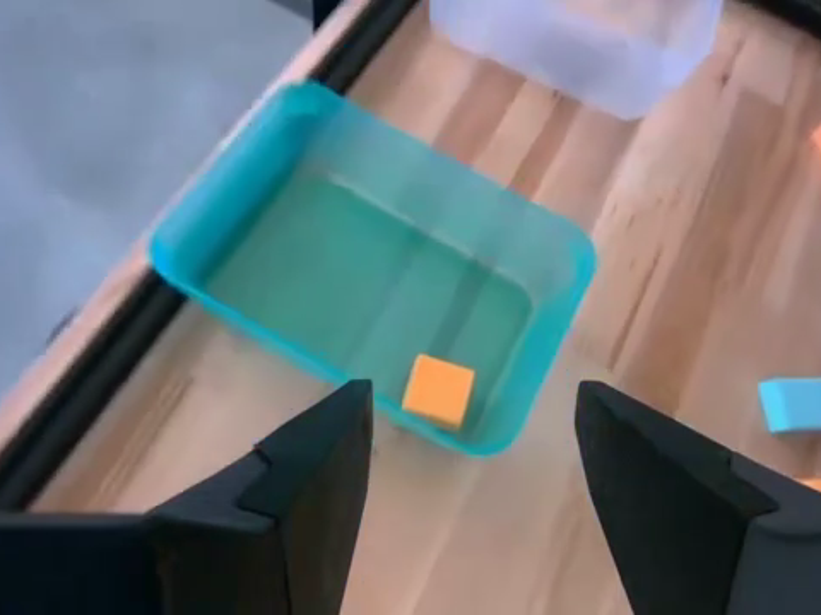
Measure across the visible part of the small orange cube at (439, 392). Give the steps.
Physical size ≈ 3.2 cm
Opposite edges: (407, 382), (469, 402)
Size in pixels = √((469 − 407)² + (402 − 382)²) = 65 px
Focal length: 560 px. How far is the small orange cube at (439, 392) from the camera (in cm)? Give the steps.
Depth = focal length × physical size / size in pixels = 560 × 3.2 / 65 = 27.6 cm
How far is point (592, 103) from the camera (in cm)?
39.1
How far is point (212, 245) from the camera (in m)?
0.292
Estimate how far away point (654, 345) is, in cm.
33.5
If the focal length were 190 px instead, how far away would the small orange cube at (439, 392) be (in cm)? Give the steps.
Depth = focal length × physical size / size in pixels = 190 × 3.2 / 65 = 9.4 cm
